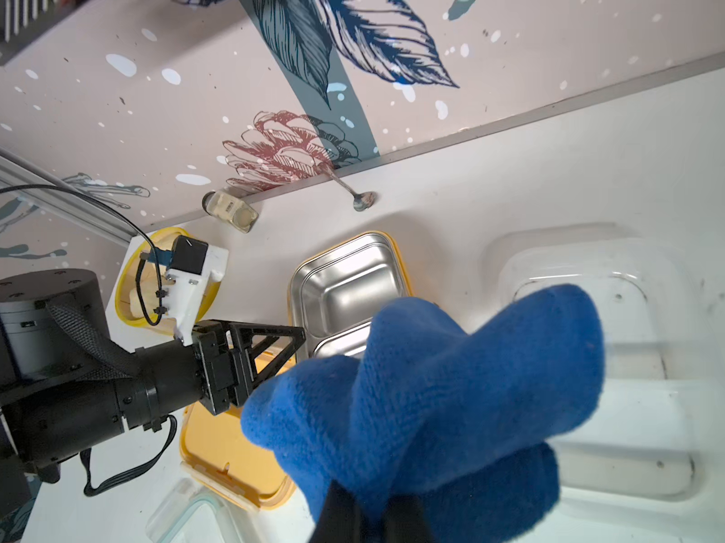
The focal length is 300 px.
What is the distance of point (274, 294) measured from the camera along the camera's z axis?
1.549ft

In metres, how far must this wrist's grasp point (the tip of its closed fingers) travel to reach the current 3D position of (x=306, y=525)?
0.321

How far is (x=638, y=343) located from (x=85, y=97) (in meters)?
0.770

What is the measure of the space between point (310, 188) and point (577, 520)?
0.508m

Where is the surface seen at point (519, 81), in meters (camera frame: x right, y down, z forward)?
(0.220, -0.249, 0.420)

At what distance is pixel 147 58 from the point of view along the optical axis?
0.420 meters

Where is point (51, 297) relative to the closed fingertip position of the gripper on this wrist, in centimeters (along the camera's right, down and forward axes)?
(-19.8, -3.5, 10.0)

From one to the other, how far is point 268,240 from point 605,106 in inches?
20.12

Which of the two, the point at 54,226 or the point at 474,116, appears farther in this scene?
the point at 54,226

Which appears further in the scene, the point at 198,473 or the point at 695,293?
the point at 198,473

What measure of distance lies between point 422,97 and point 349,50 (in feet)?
0.400

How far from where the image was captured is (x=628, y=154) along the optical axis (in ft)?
1.137

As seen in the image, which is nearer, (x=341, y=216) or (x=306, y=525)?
(x=306, y=525)

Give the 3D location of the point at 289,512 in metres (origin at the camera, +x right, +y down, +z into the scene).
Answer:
(-0.081, 0.251, 0.344)

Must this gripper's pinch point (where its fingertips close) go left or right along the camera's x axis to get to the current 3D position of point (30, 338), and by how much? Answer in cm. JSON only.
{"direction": "left", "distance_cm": 20.7}

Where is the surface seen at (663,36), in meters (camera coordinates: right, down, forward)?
(0.371, -0.271, 0.366)

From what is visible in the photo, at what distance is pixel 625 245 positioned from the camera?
1.028 feet

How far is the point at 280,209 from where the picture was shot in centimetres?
54.1

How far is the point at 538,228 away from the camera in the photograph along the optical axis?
0.355 m

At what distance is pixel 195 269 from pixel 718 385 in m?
0.465

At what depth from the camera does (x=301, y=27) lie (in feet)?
1.263

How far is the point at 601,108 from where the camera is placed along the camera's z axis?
381mm

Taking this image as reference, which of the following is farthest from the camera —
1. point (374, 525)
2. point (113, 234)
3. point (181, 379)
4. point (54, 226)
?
point (113, 234)

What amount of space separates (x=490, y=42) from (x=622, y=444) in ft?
1.443

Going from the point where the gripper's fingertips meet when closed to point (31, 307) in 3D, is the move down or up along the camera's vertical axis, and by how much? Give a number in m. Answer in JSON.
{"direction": "up", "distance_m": 0.029}

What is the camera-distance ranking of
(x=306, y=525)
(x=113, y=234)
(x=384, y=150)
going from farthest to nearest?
(x=113, y=234)
(x=384, y=150)
(x=306, y=525)

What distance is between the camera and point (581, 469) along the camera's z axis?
0.264m
